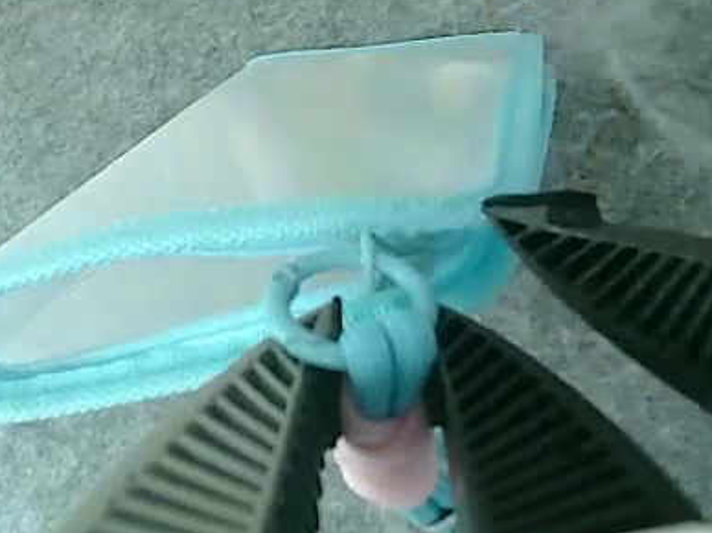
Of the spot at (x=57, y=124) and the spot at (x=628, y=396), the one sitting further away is the spot at (x=57, y=124).
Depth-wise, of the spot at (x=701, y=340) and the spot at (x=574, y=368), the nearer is the spot at (x=701, y=340).
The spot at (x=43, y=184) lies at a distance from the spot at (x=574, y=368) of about 23.7 cm.
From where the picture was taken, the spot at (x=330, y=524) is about 30.3 cm away.
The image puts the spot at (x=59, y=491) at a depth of 34.3 cm.
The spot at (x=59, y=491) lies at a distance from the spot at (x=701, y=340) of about 29.3 cm.
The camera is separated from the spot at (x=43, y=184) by 37.0 cm.
